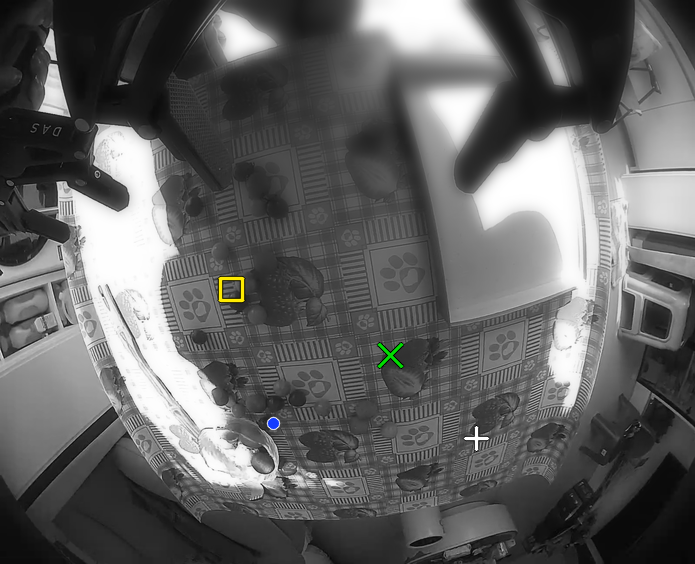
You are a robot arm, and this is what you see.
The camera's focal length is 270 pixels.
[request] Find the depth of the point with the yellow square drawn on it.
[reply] about 11.4in
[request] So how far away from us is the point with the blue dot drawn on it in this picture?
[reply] about 12.7in
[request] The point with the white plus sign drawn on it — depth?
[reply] about 12.7in
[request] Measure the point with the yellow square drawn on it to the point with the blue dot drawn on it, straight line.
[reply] about 7.9in
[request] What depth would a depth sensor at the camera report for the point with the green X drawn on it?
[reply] about 11.7in
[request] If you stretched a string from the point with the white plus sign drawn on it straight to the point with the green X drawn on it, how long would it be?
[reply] about 9.0in
